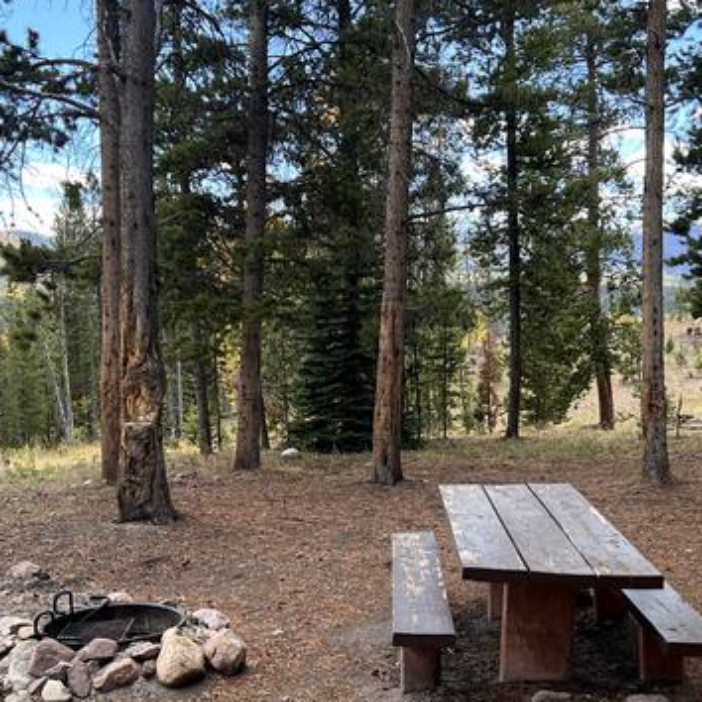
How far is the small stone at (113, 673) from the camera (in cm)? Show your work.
Opposite edges: (92, 686), (140, 665)
Actual size ≈ 29.4 cm
Size in the image = √((140 - 92)² + (686 - 665)²) = 52 px
Focal length ≈ 810 px
Distance = focal length · actual size / size in the image = 810 · 29.4 / 52 = 458.0 cm
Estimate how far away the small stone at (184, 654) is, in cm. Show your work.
Opposite edges: (177, 627), (177, 687)
Actual size ≈ 34.1 cm
Size in the image = 687 - 627 = 60 px
Distance = focal length · actual size / size in the image = 810 · 34.1 / 60 = 460.4 cm
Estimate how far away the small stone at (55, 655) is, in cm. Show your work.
Opposite edges: (33, 656), (73, 655)
Actual size ≈ 23.7 cm
Size in the image = √((73 - 33)² + (656 - 655)²) = 40 px
Distance = focal length · actual size / size in the image = 810 · 23.7 / 40 = 479.9 cm
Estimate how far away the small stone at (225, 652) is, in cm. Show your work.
Opposite edges: (225, 628), (225, 677)
Actual size ≈ 28.4 cm
Size in the image = 677 - 628 = 49 px
Distance = focal length · actual size / size in the image = 810 · 28.4 / 49 = 469.5 cm
